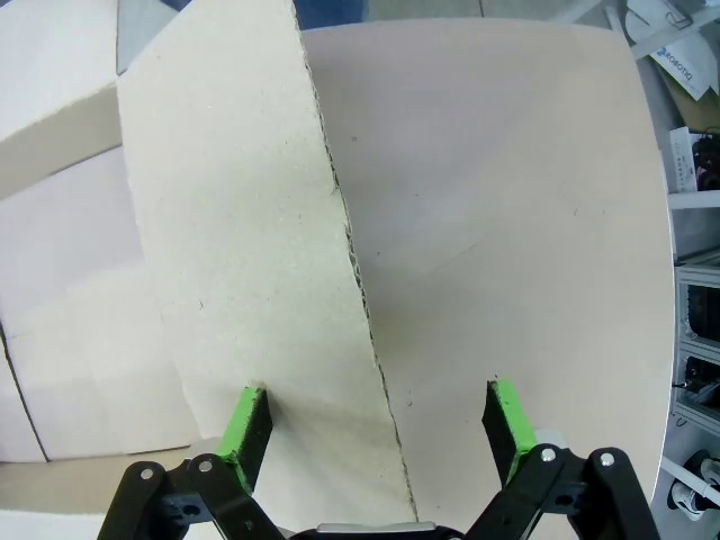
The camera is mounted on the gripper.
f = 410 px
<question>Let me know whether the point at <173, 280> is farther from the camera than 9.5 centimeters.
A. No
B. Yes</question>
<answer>B. Yes</answer>
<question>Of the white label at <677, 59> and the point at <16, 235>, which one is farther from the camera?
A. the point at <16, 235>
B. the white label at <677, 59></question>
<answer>B. the white label at <677, 59></answer>
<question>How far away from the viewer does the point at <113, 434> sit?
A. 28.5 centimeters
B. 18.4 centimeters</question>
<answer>A. 28.5 centimeters</answer>
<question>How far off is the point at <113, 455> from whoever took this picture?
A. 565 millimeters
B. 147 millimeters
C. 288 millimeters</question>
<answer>C. 288 millimeters</answer>
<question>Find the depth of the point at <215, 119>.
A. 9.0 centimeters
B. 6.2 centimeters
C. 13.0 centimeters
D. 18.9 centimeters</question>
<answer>C. 13.0 centimeters</answer>
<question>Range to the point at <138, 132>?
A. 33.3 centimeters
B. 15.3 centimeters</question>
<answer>B. 15.3 centimeters</answer>
